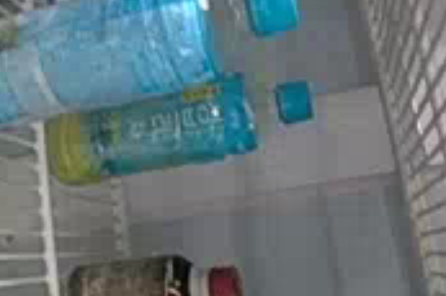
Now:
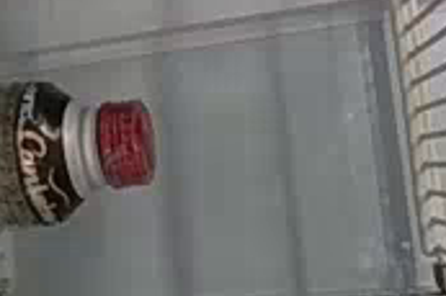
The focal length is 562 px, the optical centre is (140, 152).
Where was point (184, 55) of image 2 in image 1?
[258, 211]
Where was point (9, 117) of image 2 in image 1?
[158, 278]
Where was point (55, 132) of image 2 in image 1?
[184, 286]
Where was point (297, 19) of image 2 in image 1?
[338, 186]
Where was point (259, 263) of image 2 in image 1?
out of view
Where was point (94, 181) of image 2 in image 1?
out of view
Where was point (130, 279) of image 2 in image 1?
out of view
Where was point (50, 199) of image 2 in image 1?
out of view
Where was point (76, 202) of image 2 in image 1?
out of view
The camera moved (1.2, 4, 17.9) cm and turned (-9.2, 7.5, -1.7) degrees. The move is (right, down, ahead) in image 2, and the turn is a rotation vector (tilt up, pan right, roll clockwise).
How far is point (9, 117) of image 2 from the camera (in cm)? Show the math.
In image 1: (158, 278)
Lens distortion: small
Without the rotation = (158, 278) rotated by (9.2, -7.5, 1.7) degrees = (82, 185)
Disparity in x = 82 − 9 = 73 px
Pixels from centre = 82 − 140 = -58 px
Depth = (focal length × move right − pixels from centre × move ahead) ÷ disparity = (562 × 1.2 − (-58) × 17.9) ÷ 73 = (674.4 − (-1038.2)) ÷ 73 = 1712.6 ÷ 73 = 23.5 cm
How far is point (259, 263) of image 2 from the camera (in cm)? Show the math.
In image 1: out of view, so can't triangulate
Estimated depth ≈ 38.8 cm
